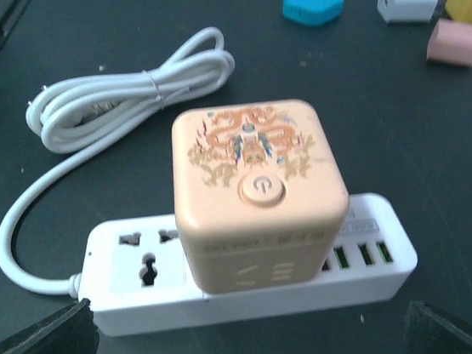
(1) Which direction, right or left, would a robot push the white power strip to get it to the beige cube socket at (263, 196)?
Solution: left
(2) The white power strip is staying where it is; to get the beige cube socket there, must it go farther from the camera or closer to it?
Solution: farther
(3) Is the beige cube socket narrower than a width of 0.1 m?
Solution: Yes.
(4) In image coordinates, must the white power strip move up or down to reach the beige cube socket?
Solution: up
